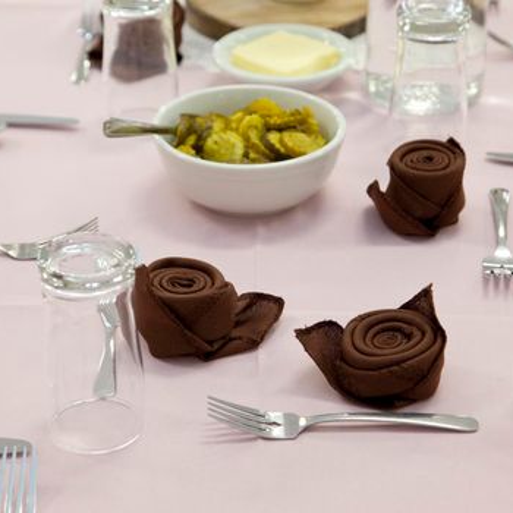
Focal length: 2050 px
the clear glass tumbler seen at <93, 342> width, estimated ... 0.2 ft.
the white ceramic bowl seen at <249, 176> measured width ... 0.5 ft.
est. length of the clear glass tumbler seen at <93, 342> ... 0.5 ft.
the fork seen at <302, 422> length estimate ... 0.6 ft.
